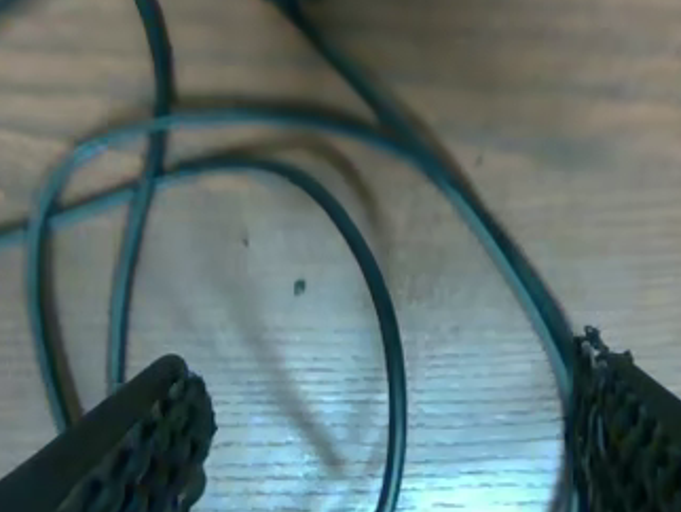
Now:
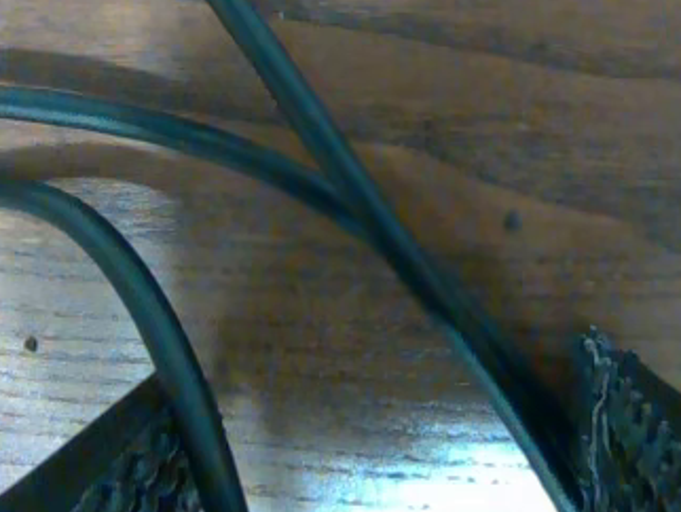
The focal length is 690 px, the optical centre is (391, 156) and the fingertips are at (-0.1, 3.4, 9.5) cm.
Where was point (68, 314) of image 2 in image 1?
[265, 225]
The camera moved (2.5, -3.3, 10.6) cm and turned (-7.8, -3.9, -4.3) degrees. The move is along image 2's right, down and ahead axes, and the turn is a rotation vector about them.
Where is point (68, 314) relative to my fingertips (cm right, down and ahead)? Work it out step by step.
Same point in image 1: (265, 225)
Lens distortion: small
Without the rotation = (265, 225) rotated by (7.8, 3.9, 4.3) degrees = (312, 123)
Disparity in x = 312 - 68 = 244 px
Pixels from centre = 312 - 391 = -79 px
Depth = (focal length * move right - pixels from centre * move ahead) / disparity = (690 * 2.5 - (-79) * 10.6) / 244 = (1725 - (-837.4)) / 244 = 2562.4 / 244 = 10.5 cm
Right of the camera = (x - centre x) * depth / focal length = (68 - 391) * 10.5 / 690 = -4.9 cm
Down from the camera = (y - centre y) * depth / focal length = (314 - 156) * 10.5 / 690 = 2.4 cm
Offset = (right, down, depth) - fingertips = (-4.9, 2.4, 10.5) - (-0.1, 3.4, 9.5) = (-4.8, -1.0, 1.0) cm
Between the fingers? maybe
